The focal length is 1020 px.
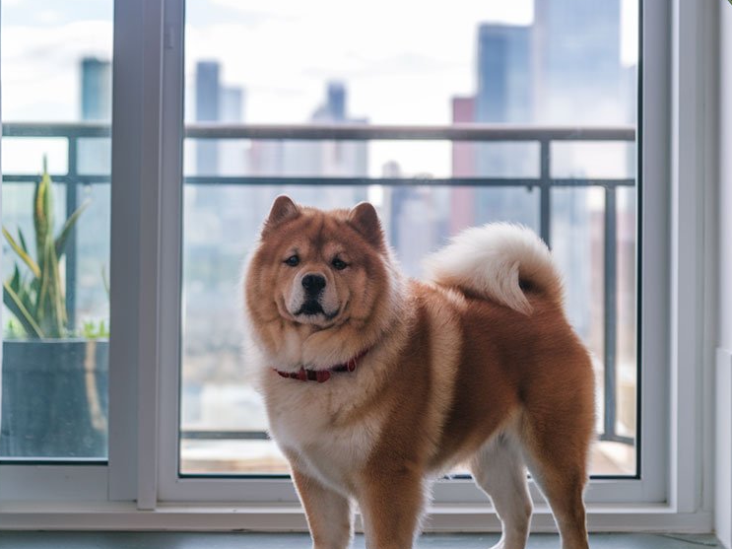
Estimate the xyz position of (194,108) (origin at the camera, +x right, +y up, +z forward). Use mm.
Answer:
(-495, 478, 2950)

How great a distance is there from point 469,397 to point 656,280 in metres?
0.95

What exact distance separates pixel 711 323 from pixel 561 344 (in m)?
0.70

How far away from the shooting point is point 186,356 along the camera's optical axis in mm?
2933

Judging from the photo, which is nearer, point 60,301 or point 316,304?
point 316,304

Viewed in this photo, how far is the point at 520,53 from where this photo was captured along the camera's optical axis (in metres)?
2.98

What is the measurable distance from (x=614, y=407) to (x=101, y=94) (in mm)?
1687

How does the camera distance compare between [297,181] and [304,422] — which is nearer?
[304,422]

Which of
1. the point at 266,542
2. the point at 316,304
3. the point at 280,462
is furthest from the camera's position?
the point at 280,462

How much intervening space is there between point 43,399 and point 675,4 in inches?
78.3

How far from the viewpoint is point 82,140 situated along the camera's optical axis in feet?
8.99

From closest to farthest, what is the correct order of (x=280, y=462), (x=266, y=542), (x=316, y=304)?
(x=316, y=304)
(x=266, y=542)
(x=280, y=462)

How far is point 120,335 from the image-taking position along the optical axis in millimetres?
2691

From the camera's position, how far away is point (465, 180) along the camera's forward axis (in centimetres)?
320

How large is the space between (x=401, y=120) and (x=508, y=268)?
3.51 feet

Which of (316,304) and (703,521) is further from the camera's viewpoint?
(703,521)

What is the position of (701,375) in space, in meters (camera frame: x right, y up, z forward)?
(0.88, -0.26, 2.66)

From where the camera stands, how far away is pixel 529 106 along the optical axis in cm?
307

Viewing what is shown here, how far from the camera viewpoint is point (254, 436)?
10.1 ft

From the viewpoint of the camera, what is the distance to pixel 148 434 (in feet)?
8.72

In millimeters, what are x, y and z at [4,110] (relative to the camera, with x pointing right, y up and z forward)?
(-967, 437, 2735)

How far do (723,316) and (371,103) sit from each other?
121cm

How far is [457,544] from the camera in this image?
2508 mm
